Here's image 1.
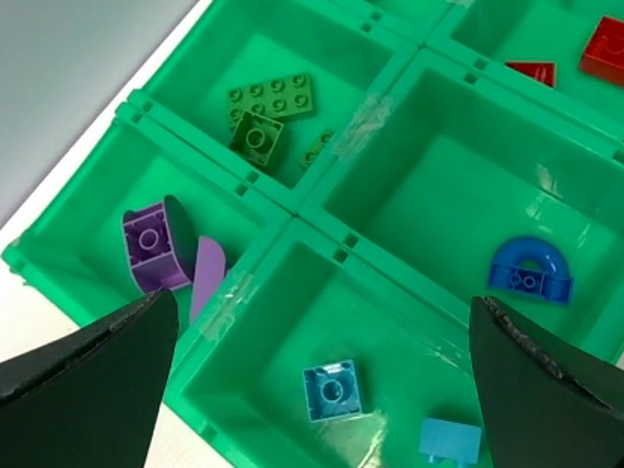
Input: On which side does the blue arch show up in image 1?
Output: right
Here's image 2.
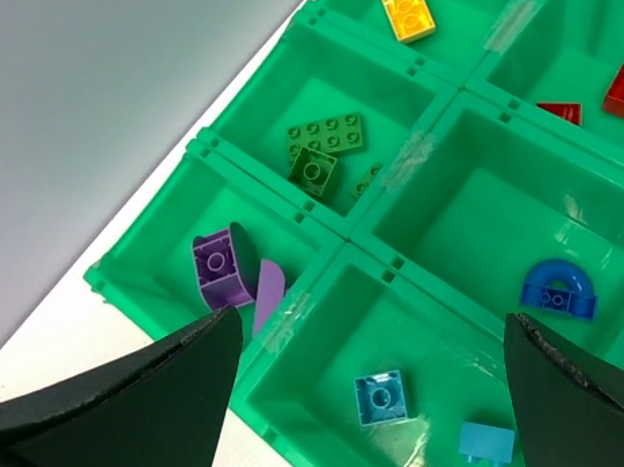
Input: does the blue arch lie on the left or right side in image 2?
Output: right
